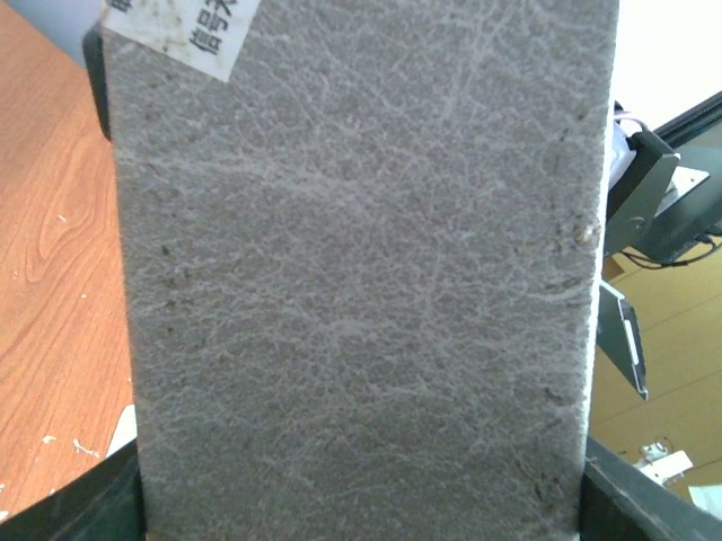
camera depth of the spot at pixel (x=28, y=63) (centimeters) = 42.6
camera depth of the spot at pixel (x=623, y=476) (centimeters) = 6.1
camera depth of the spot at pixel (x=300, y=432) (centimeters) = 6.1
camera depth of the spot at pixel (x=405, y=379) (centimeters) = 6.0
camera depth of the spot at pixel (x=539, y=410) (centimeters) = 6.3
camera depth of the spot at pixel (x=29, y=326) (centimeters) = 29.4
